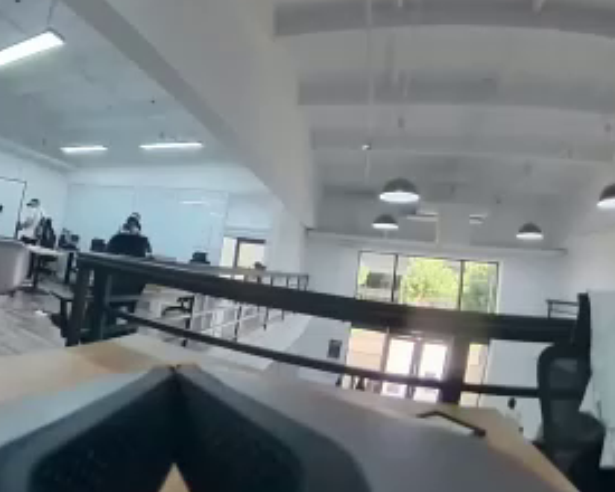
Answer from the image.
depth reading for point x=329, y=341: 7.39 m
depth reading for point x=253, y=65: 3.02 m
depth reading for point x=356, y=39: 3.68 m
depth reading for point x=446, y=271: 6.43 m
